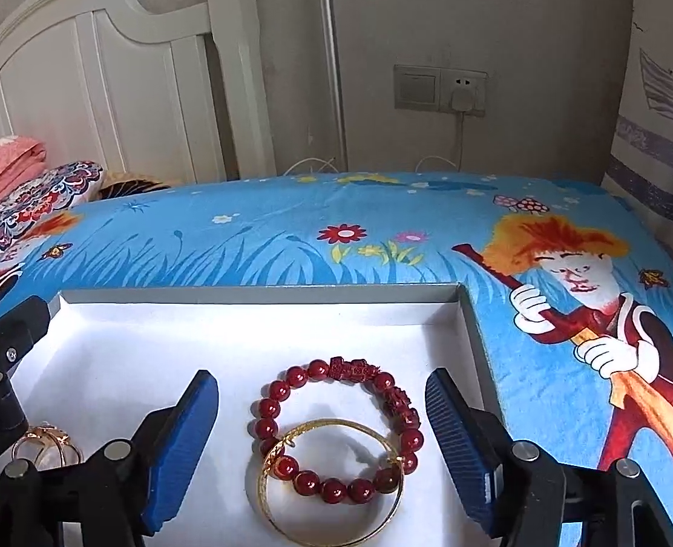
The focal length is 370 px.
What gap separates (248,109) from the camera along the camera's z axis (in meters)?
0.675

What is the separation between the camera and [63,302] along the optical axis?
232 millimetres

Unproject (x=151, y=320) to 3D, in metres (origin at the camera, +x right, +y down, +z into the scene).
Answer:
(-0.124, 0.031, 0.227)

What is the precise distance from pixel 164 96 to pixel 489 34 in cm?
69.3

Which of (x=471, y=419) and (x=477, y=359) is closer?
(x=471, y=419)

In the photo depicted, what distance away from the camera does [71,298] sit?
233 millimetres

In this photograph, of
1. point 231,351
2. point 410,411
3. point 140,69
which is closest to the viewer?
point 410,411

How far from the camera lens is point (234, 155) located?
0.777 meters

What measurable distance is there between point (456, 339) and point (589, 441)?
3.86 inches

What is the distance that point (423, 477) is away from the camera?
0.146 m

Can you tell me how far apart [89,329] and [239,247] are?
14.6cm

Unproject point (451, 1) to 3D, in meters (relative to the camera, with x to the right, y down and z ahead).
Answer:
(0.210, -0.487, 0.515)

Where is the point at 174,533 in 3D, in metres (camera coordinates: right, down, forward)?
(-0.072, 0.116, 0.126)

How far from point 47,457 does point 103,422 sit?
0.045 meters

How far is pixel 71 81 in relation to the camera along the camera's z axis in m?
0.738

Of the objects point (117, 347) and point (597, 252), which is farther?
point (597, 252)

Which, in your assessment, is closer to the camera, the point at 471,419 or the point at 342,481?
the point at 471,419

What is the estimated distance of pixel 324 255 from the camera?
0.298 m

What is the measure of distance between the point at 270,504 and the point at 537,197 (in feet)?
1.283

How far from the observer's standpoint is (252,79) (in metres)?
0.649

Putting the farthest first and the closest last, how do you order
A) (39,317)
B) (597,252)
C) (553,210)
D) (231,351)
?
(553,210), (597,252), (231,351), (39,317)

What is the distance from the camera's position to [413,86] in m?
0.632

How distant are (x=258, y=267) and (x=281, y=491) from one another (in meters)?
0.184
